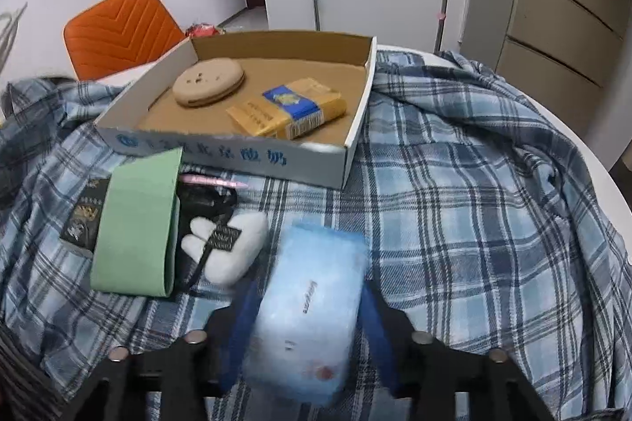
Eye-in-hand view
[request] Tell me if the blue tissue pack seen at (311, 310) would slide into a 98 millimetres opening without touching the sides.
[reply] Yes
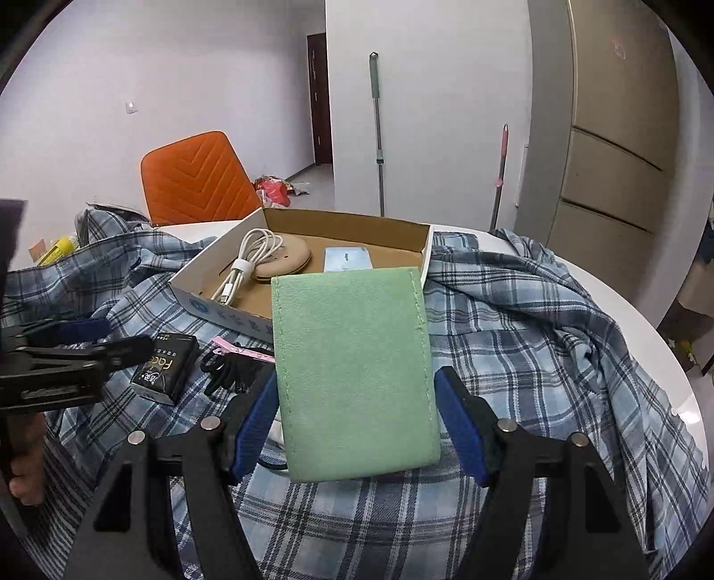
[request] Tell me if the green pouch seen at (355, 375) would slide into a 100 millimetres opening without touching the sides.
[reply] Yes
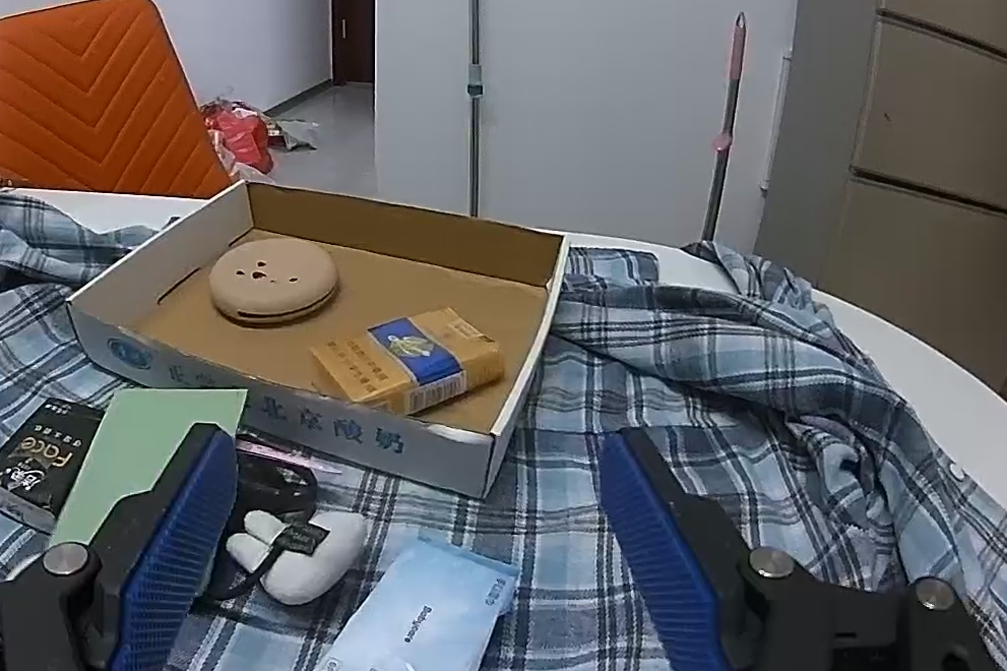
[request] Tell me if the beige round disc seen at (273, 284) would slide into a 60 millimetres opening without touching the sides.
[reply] No
